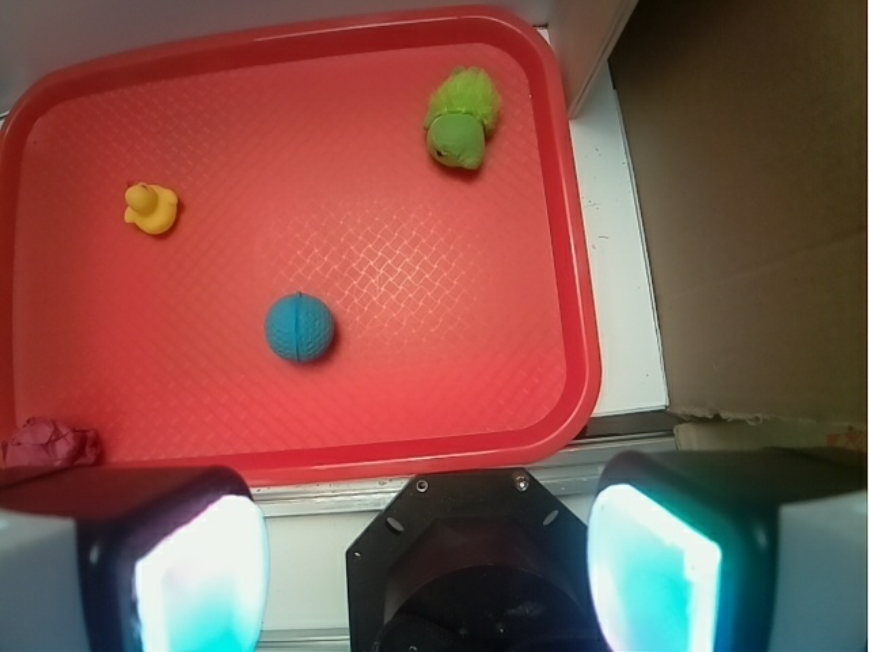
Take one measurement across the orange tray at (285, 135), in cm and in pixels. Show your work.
Actual size ≈ 30.4 cm
Edges: (268, 29), (308, 479)
Apparent size = √((308 − 268)² + (479 − 29)²) = 452 px
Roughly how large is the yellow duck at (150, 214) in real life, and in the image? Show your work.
Actual size ≈ 3.3 cm
Edges: (149, 234), (152, 185)
Apparent size = √((152 − 149)² + (234 − 185)²) = 49 px
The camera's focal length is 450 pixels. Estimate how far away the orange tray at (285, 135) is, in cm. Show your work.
Depth = focal length × actual size ÷ apparent size = 450 × 30.4 ÷ 452 = 30.3 cm
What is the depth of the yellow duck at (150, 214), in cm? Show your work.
Depth = focal length × actual size ÷ apparent size = 450 × 3.3 ÷ 49 = 30.3 cm
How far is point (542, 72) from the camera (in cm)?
29.1
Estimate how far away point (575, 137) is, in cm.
30.2
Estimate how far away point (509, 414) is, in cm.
29.1
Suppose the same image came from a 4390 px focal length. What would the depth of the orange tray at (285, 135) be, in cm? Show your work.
Depth = focal length × actual size ÷ apparent size = 4390 × 30.4 ÷ 452 = 295.3 cm
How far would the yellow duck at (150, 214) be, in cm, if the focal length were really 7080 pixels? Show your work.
Depth = focal length × actual size ÷ apparent size = 7080 × 3.3 ÷ 49 = 476.8 cm
